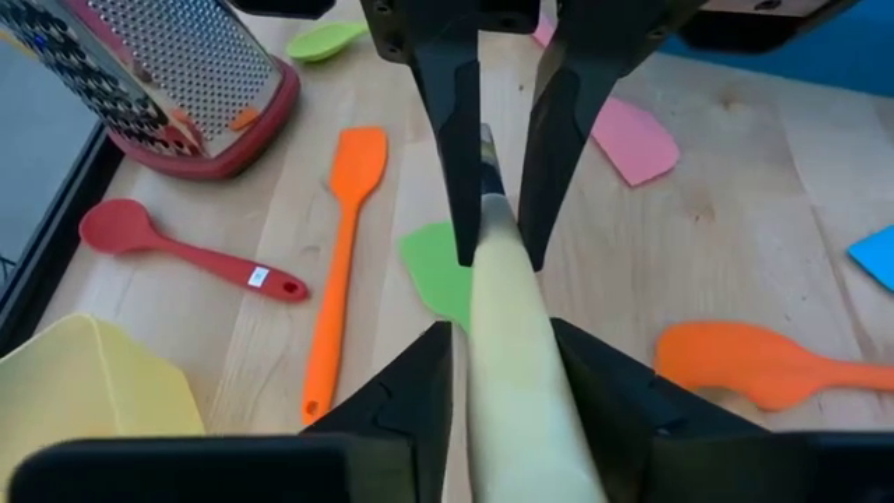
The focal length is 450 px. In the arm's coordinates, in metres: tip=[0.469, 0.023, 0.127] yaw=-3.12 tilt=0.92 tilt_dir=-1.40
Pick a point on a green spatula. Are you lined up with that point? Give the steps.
Green spatula: pixel (436, 273)
Going straight down, the gripper lands at: (492, 334)
Gap right in the picture ≈ -0.043 m
Gap up in the picture ≈ 0.090 m
Picture right, in the arm's axes = (cos(yaw), sin(yaw)) = (cos(-3.12), sin(-3.12)) = (-1.000, -0.022)
Picture up, in the arm's axes = (-sin(yaw), cos(yaw)) = (0.022, -1.000)
Move = gap right × picture right + gap up × picture up = -0.043 × (-1.000, -0.022) + 0.090 × (0.022, -1.000) = (0.045, -0.089) m
Goal = tip + move = (0.469, 0.023) + (0.045, -0.089) = (0.514, -0.066) m
Length of the move = √(0.045² + (-0.089)²) = 0.100 m
Lined up (within 0.02 m)? 0.100 ≥ 0.02, so no
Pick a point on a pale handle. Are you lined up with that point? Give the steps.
Pale handle: pixel (516, 384)
Going straight down, the gripper lands at: (492, 334)
Gap right in the picture ≈ 0.007 m
Gap up in the picture ≈ -0.020 m
Picture right, in the arm's axes = (cos(yaw), sin(yaw)) = (cos(-3.12), sin(-3.12)) = (-1.000, -0.022)
Picture up, in the arm's axes = (-sin(yaw), cos(yaw)) = (0.022, -1.000)
Move = gap right × picture right + gap up × picture up = 0.007 × (-1.000, -0.022) + (-0.020) × (0.022, -1.000) = (-0.007, 0.020) m
Goal = tip + move = (0.469, 0.023) + (-0.007, 0.020) = (0.462, 0.043) m
Length of the move = √((-0.007)² + 0.020²) = 0.021 m
Lined up (within 0.02 m)? 0.021 ≥ 0.02, so no
